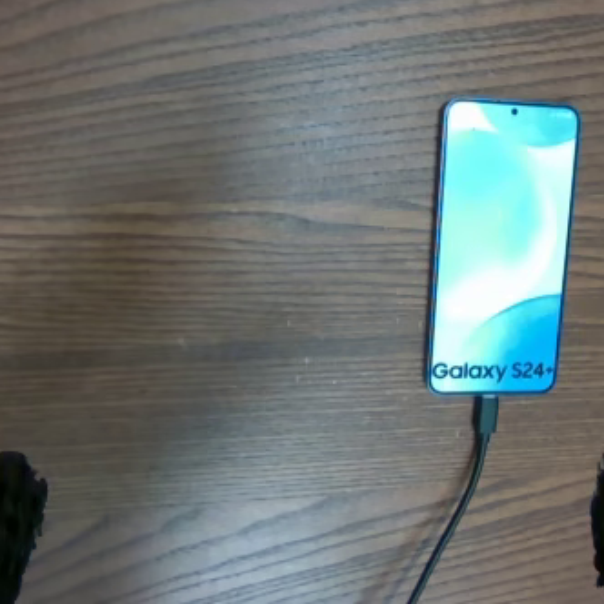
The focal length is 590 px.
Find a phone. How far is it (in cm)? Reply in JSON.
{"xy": [508, 139], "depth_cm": 30.8}
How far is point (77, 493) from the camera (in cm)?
30.9
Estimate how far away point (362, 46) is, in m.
0.298
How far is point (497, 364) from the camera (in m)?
0.325
